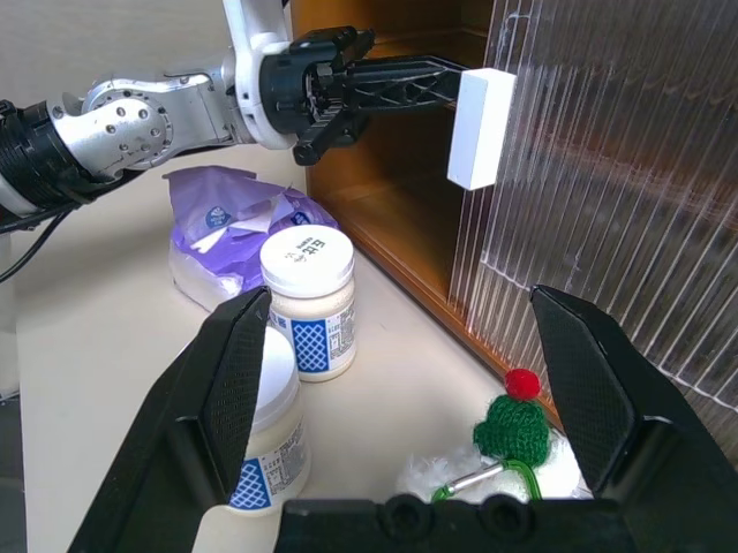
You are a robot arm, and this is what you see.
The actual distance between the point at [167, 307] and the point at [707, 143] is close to 13.8 inches.
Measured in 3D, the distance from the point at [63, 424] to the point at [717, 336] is 13.7 inches.
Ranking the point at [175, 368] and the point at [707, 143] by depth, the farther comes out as the point at [707, 143].
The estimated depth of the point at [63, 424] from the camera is 10.9 inches.
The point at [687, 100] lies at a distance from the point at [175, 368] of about 7.3 inches.
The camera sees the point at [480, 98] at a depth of 8.4 inches.
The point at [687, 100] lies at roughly 6.3 inches from the camera.
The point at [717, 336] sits 7.1 inches from the camera.
